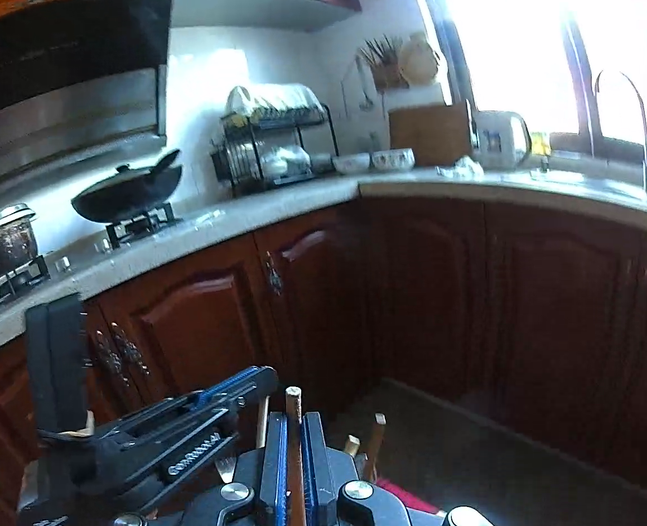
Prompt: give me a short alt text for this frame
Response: Robot gripper in a kitchen with dark wood cabinets

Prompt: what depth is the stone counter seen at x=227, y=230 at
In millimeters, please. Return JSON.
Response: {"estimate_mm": 760}

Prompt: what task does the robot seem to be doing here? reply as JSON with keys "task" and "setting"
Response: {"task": "unclear, possibly handling utensils or wooden sticks near the gripper", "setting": "kitchen"}

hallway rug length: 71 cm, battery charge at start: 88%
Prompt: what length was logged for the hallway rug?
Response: The hallway rug was logged as 71 cm long.

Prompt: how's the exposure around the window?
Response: Blown out, very bright

